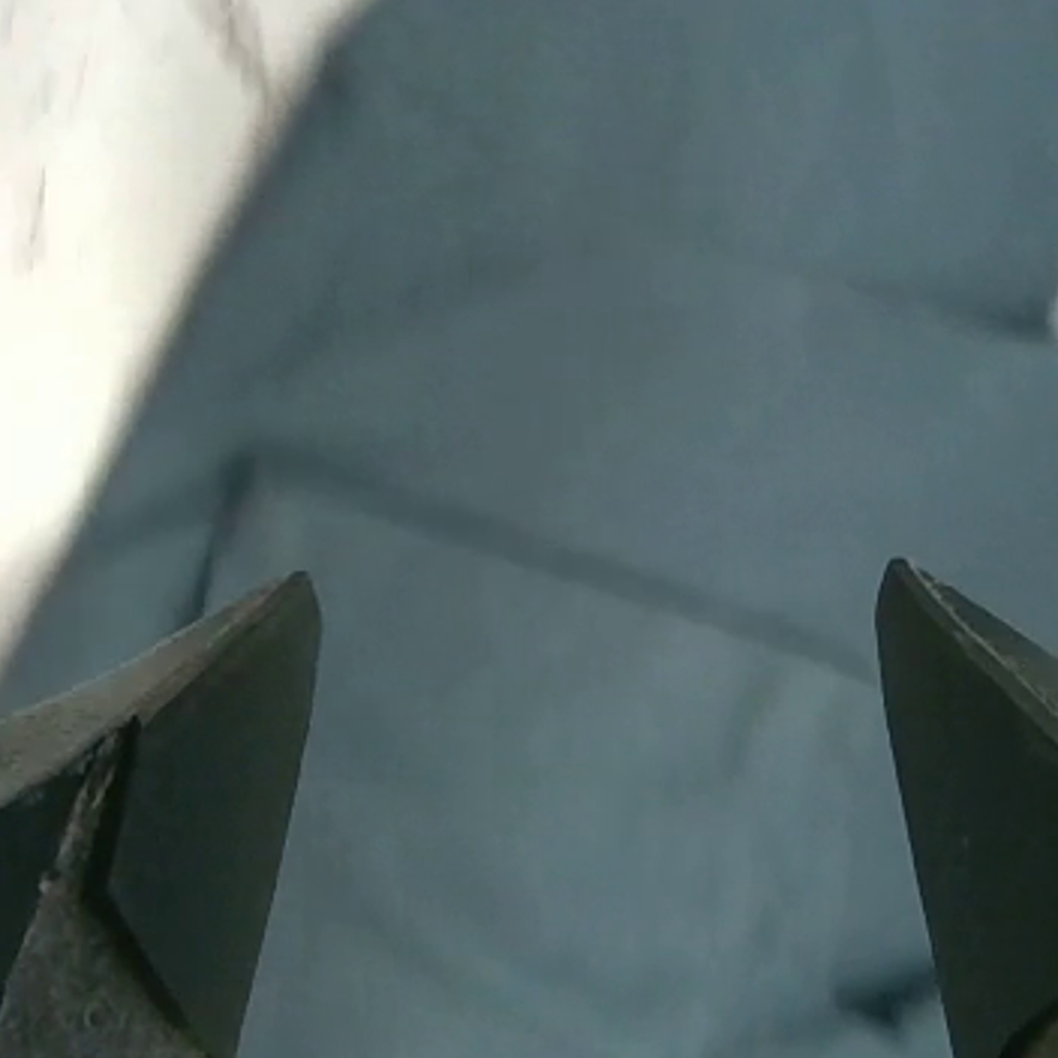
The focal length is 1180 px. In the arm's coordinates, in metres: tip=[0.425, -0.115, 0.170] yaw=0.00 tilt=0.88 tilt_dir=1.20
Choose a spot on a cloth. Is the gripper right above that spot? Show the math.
Cloth: at (620, 317)
Spot straight below the gripper: (349, 489)
Error right in the picture ≈ 0.072 m
Error up in the picture ≈ 0.043 m
Picture right, in the arm's axes = (cos(yaw), sin(yaw)) = (cos(0.00), sin(0.00)) = (1.000, 0.000)
Picture up, in the arm's axes = (-sin(yaw), cos(yaw)) = (0.000, 1.000)
Move = error right * picture right + error up * picture up = 0.072 * (1.000, 0.000) + 0.043 * (0.000, 1.000) = (0.072, 0.043) m
Goal = tip + move = (0.425, -0.115) + (0.072, 0.043) = (0.497, -0.072) m
Distance to move = sqrt(0.072^2 + 0.043^2) = 0.084 m
Lined up (within 0.02 m)? 0.084 >= 0.02, so no
